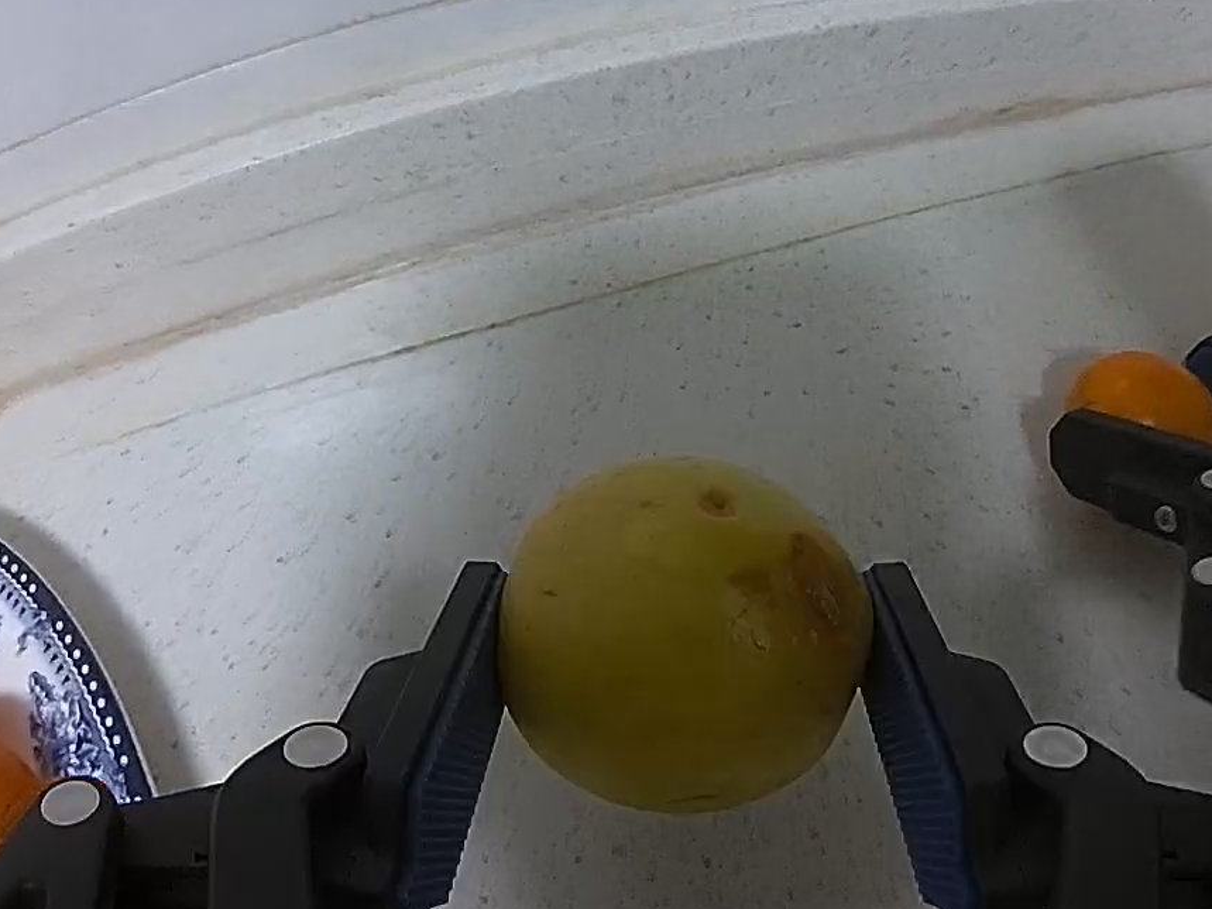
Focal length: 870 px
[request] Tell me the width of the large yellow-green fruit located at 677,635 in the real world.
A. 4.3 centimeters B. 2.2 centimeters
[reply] A
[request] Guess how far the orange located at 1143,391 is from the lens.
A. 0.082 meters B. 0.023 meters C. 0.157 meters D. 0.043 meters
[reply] C
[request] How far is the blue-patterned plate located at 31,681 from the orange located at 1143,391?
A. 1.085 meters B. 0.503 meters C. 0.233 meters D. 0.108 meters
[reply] C
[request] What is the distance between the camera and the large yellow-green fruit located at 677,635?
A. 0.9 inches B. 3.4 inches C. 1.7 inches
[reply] B
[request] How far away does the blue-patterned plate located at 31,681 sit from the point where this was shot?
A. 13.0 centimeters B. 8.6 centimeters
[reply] A
